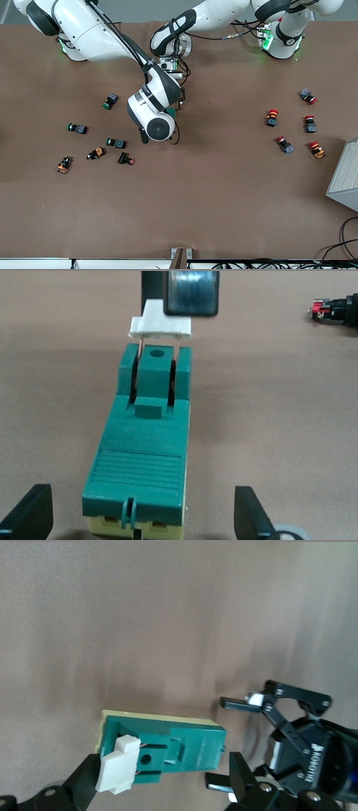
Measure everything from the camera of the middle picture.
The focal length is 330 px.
Q: Report the depth value at the load switch at column 141, row 462. I need it in centimeters. Answer in a sentence.
A: The depth is 15.2 cm.
Q: width check, the load switch at column 141, row 462 vs 10 cm: is it wider
A: No
Q: What's the biggest dimension of the load switch at column 141, row 462? I need it in centimeters. Tell me briefly.
A: Roughly 10.7 cm at its longest.
